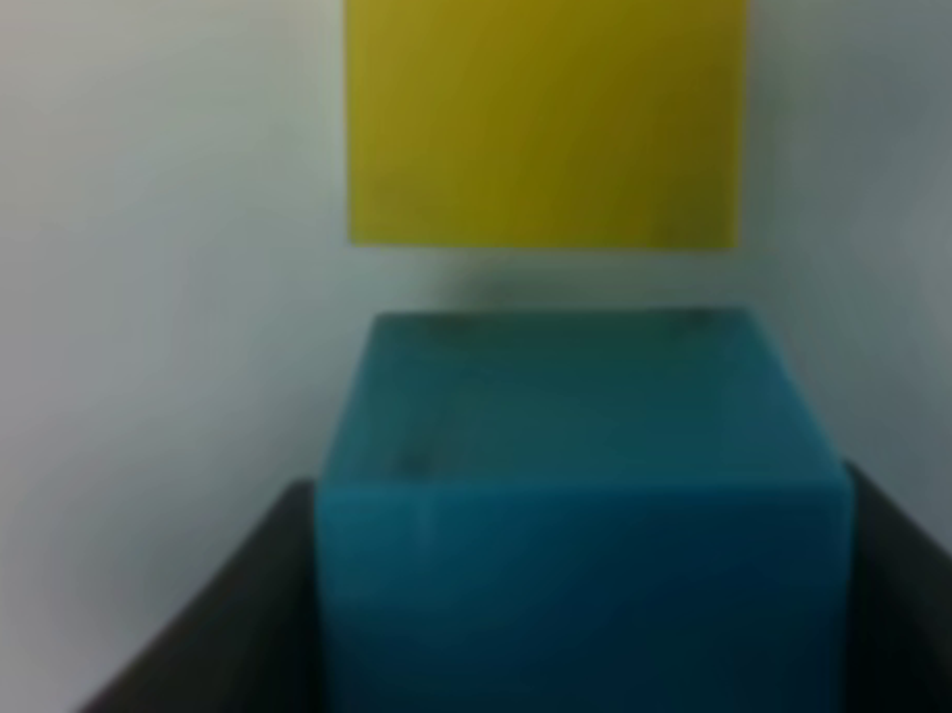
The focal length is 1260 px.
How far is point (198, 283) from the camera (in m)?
0.164
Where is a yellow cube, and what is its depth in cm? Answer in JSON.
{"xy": [545, 44], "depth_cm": 12.5}
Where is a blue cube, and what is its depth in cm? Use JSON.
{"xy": [576, 516], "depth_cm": 10.8}
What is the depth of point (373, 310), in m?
0.168
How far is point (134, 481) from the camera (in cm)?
16.9
